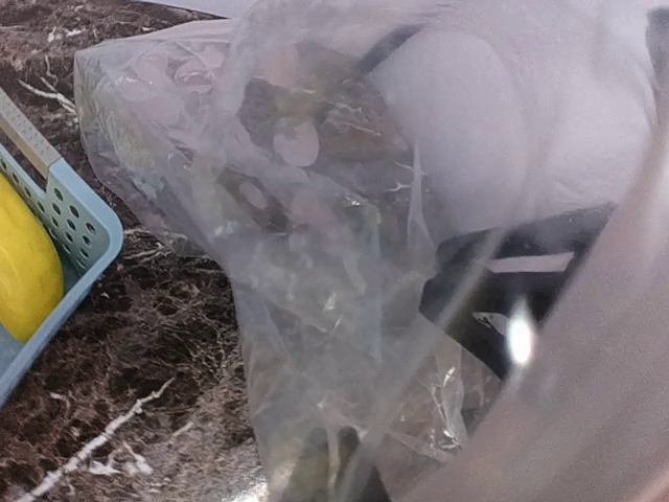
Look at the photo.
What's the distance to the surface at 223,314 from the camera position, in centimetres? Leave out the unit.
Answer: 28.3
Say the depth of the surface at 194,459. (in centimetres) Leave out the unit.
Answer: 21.6
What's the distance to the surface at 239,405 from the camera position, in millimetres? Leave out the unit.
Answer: 259
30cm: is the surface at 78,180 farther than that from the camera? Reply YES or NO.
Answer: NO
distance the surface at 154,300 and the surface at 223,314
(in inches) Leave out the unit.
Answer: 2.3
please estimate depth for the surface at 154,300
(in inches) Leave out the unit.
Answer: 9.8
